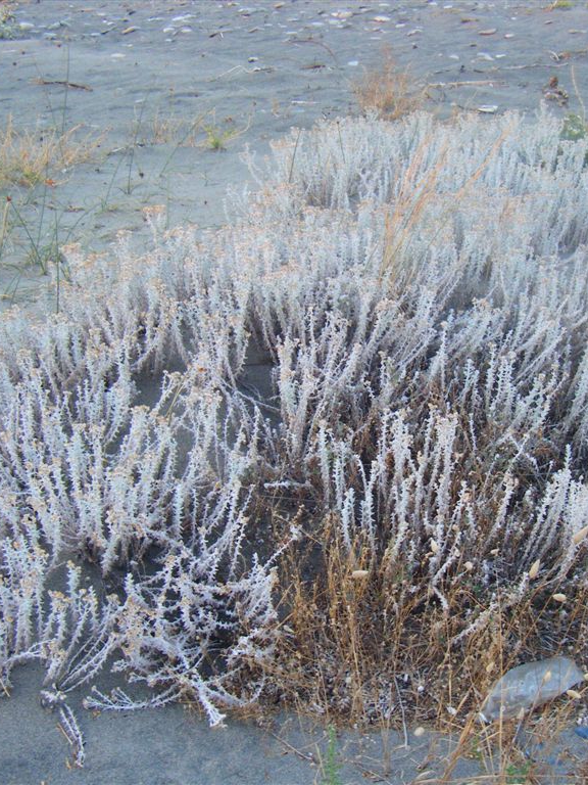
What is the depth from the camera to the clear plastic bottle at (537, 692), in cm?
203.3
